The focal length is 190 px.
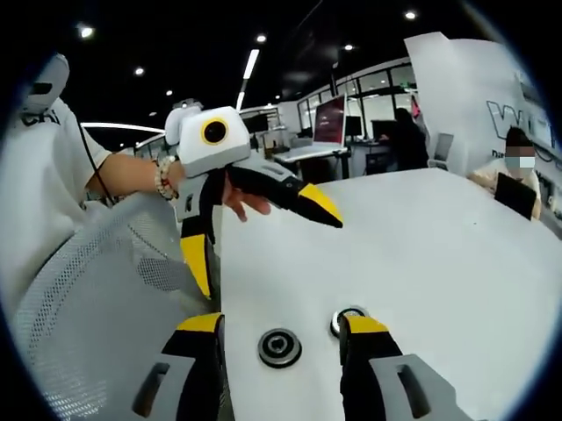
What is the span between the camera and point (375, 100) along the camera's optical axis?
2764mm

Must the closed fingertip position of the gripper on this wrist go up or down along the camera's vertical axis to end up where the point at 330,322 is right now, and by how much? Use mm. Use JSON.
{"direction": "down", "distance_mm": 50}

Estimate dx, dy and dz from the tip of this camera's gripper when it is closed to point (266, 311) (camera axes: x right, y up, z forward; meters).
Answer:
(-0.024, -0.048, 0.091)

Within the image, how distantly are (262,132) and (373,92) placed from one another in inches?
99.85

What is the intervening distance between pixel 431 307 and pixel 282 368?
195 mm

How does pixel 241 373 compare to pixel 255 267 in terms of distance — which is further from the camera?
pixel 255 267

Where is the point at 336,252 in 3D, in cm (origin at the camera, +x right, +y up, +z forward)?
(9.2, -4.6, 30.3)

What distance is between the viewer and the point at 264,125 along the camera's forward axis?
331.7 centimetres

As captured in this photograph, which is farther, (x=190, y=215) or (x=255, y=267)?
(x=255, y=267)

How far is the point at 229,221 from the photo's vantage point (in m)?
0.478

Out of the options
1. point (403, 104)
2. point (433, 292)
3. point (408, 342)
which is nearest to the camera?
point (408, 342)

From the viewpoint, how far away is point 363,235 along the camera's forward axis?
33.3cm

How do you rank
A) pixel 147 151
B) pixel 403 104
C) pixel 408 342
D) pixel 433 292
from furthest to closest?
pixel 147 151 > pixel 403 104 > pixel 433 292 > pixel 408 342

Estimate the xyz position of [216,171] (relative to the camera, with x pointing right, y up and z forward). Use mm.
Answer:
(-69, 57, 182)

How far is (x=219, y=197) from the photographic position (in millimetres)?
205

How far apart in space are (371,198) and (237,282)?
419 mm

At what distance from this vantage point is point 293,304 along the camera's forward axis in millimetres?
221

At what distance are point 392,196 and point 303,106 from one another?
5.553m

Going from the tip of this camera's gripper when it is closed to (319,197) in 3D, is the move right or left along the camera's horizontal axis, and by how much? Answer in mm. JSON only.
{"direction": "right", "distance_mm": 29}

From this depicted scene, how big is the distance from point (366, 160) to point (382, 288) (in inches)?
80.32

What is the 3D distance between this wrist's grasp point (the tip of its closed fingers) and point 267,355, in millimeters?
70

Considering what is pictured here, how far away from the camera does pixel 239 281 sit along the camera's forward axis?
27.2 cm

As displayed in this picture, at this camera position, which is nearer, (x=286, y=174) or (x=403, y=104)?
(x=286, y=174)

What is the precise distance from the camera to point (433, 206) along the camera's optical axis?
391mm

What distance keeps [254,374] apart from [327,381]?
73 millimetres

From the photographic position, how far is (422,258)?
0.795 ft

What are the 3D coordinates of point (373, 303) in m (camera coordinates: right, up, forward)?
(0.114, -0.098, 0.198)
